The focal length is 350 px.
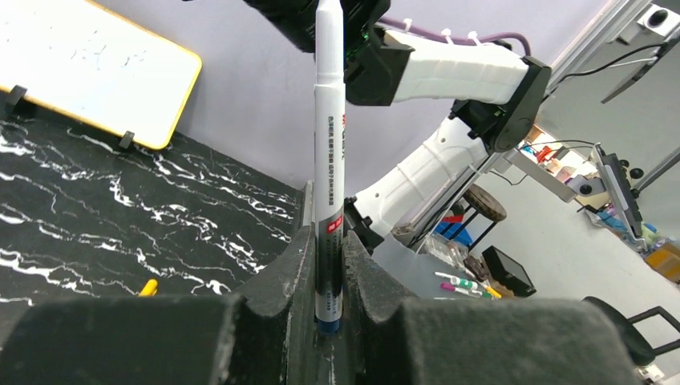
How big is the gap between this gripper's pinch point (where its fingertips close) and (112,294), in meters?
0.34

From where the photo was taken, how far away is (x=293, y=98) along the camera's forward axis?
709 mm

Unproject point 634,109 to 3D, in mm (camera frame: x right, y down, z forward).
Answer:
(2114, -606, 2404)

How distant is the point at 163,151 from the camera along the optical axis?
0.62 metres

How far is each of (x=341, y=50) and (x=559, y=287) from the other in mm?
2760

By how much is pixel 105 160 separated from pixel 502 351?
61.7cm

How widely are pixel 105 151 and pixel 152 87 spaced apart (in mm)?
138

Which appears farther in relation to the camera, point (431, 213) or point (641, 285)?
point (641, 285)

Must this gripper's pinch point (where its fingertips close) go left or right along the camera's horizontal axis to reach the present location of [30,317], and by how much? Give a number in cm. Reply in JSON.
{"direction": "left", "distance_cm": 2.7}

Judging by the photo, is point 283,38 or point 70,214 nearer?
point 70,214

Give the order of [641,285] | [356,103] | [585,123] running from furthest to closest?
[585,123] > [641,285] > [356,103]

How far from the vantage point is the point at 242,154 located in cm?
76.8

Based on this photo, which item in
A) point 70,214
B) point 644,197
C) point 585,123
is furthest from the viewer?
point 585,123

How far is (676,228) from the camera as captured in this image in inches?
80.51

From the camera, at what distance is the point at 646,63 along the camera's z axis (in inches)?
19.82

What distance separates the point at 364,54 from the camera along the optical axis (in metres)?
0.28

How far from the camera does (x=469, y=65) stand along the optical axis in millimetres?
359

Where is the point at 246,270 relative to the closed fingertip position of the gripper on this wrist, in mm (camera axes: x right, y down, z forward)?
(-127, 92, 362)

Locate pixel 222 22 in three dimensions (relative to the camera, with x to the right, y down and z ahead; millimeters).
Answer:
(-205, -320, 634)

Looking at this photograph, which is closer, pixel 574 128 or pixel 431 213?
pixel 431 213

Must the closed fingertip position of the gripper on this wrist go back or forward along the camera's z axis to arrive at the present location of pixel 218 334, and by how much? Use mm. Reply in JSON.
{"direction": "back", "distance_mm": 114}

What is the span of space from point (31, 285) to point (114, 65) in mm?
389

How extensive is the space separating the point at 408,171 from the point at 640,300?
2.28 meters

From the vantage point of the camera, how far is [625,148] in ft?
7.81

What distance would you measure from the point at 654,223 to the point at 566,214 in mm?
464

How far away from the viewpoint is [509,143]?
463mm

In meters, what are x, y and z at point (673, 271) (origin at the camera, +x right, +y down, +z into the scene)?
(1.864, 0.416, 1.882)
